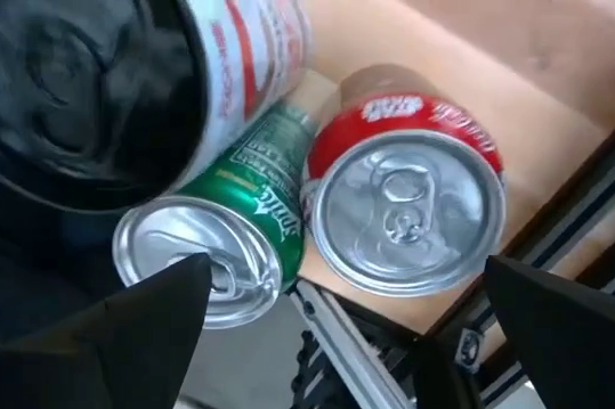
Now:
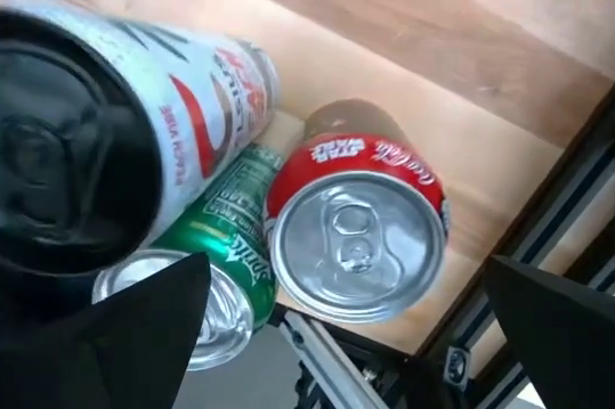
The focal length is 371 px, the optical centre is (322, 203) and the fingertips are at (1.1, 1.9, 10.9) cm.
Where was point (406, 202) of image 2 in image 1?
[465, 170]
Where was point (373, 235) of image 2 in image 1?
[425, 203]
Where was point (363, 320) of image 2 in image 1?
[402, 294]
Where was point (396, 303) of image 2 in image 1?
[441, 279]
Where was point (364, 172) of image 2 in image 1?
[422, 133]
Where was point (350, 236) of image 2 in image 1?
[400, 203]
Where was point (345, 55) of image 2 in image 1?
[386, 14]
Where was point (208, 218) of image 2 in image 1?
[235, 167]
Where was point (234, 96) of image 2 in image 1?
[277, 36]
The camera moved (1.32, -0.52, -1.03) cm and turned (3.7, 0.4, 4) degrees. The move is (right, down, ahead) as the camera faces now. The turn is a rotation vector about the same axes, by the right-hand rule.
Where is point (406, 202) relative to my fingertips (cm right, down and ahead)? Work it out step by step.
Match in image 1: (465, 170)
Lens distortion: small
Without the rotation = (465, 170) rotated by (-3.7, -0.4, -4) degrees = (460, 184)
Shift in x = 460 - 406 = 54 px
Pixels from centre = 460 - 322 = 138 px
Depth = (focal length * move right - pixels from centre * move ahead) / shift = (371 * 1.32 - 138 * (-1.03)) / 54 = (489.72 - (-142.14)) / 54 = 631.86 / 54 = 11.7 cm
Right of the camera = (x - centre x) * depth / focal length = (406 - 322) * 11.7 / 371 = 2.6 cm
Down from the camera = (y - centre y) * depth / focal length = (202 - 203) * 11.7 / 371 = 0.0 cm
From the fingertips = (right, down, depth) - fingertips = (2.6, 0.0, 11.7) - (1.1, 1.9, 10.9) = (1.5, -1.9, 0.8) cm
Between the fingers? maybe
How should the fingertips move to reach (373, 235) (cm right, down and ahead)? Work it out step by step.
Match in image 1: (425, 203)
Lens distortion: small
Without the rotation = (425, 203) rotated by (-3.7, -0.4, -4) degrees = (423, 220)
Shift in x = 423 - 373 = 50 px
Pixels from centre = 423 - 322 = 101 px
Depth = (focal length * move right - pixels from centre * move ahead) / shift = (371 * 1.32 - 101 * (-1.03)) / 50 = (489.72 - (-104.03)) / 50 = 593.75 / 50 = 11.9 cm
Right of the camera = (x - centre x) * depth / focal length = (373 - 322) * 11.9 / 371 = 1.6 cm
Down from the camera = (y - centre y) * depth / focal length = (235 - 203) * 11.9 / 371 = 1.0 cm
From the fingertips = (right, down, depth) - fingertips = (1.6, 1.0, 11.9) - (1.1, 1.9, 10.9) = (0.5, -0.9, 1.0) cm
Between the fingers? maybe
